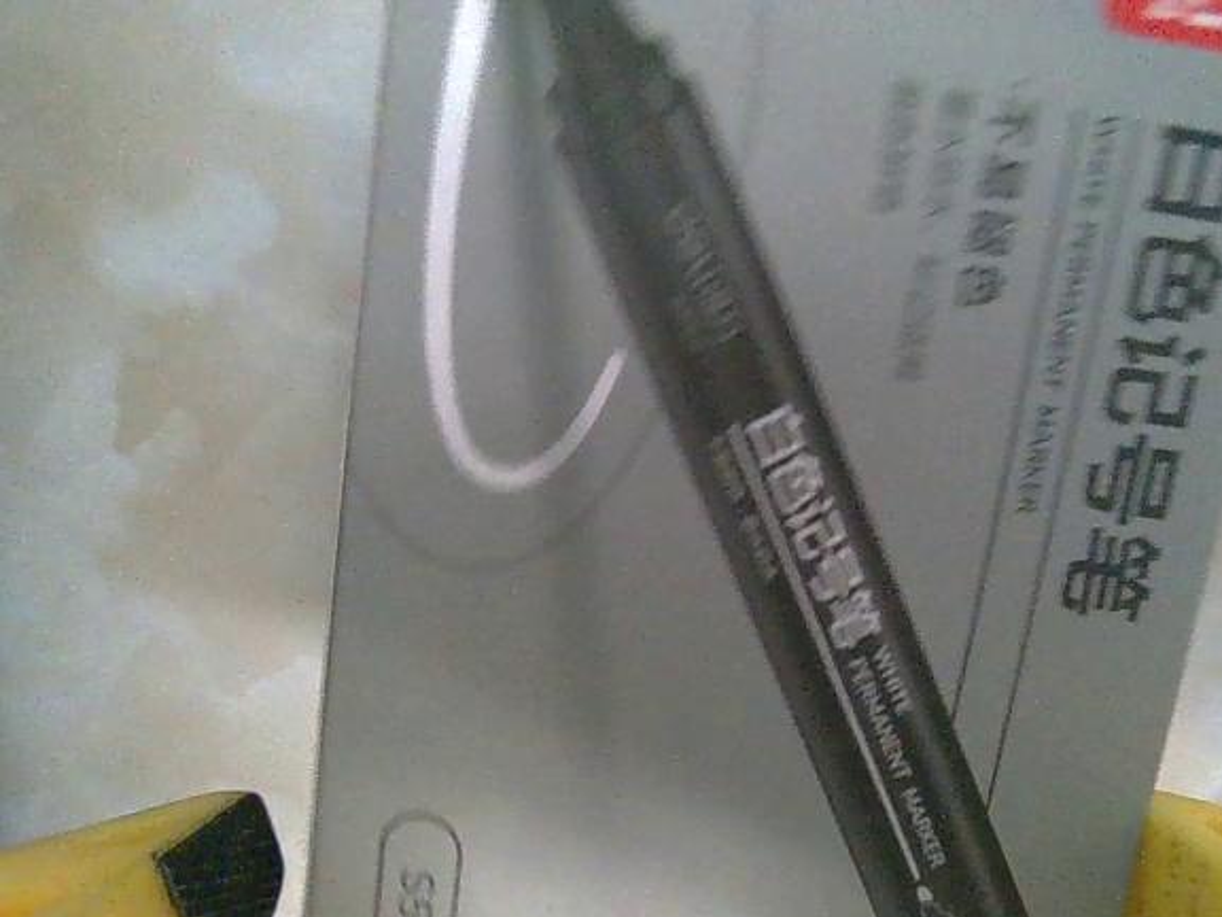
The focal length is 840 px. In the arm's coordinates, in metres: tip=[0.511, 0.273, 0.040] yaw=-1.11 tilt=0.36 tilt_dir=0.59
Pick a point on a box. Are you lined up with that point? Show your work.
Box: pixel (637, 637)
Spot straight below the gripper: (684, 833)
Error right in the picture ≈ -0.005 m
Error up in the picture ≈ 0.025 m
Picture right, in the arm's axes = (cos(yaw), sin(yaw)) = (cos(-1.11), sin(-1.11)) = (0.445, -0.896)
Picture up, in the arm's axes = (-sin(yaw), cos(yaw)) = (0.896, 0.445)
Move = error right × picture right + error up × picture up = -0.005 × (0.445, -0.896) + 0.025 × (0.896, 0.445) = (0.020, 0.016) m
New position = tip + move = (0.511, 0.273) + (0.020, 0.016) = (0.531, 0.289) m
Distance to move = √(0.020² + 0.016²) = 0.026 m
Lined up (within 0.02 m)? 0.026 ≥ 0.02, so no
